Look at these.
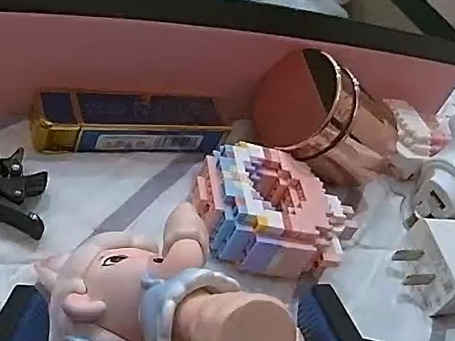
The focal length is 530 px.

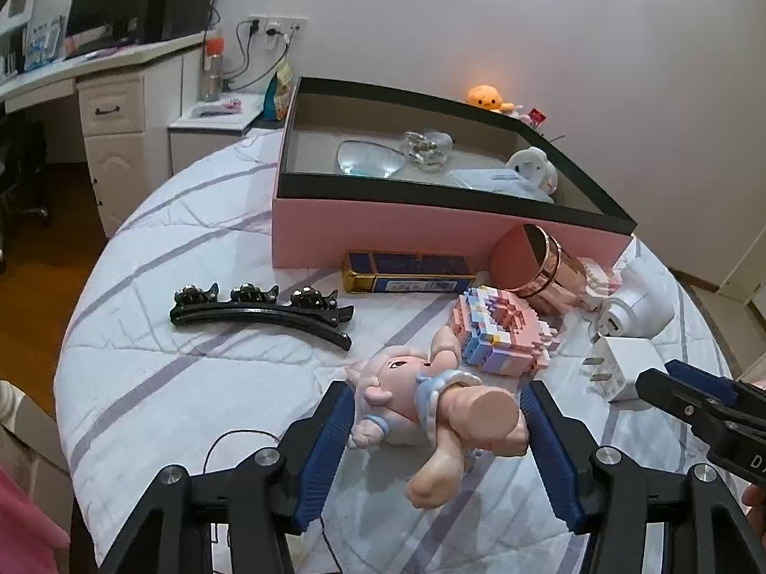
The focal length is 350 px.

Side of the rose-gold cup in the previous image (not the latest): right.
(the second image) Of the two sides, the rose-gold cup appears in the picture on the right.
